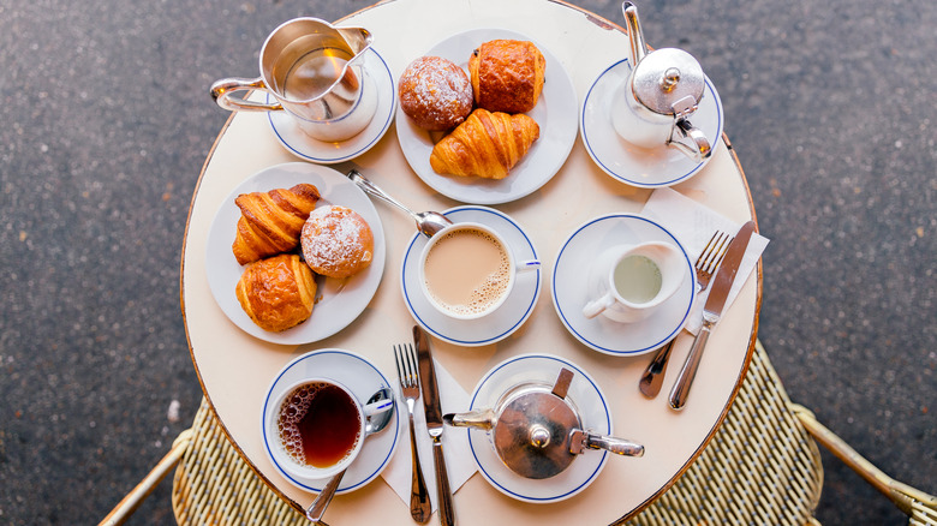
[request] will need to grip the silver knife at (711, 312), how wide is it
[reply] Probably around 19 mm.
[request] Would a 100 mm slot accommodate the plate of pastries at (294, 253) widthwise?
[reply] nope
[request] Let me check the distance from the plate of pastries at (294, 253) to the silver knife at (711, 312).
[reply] Around 460 mm, point to point.
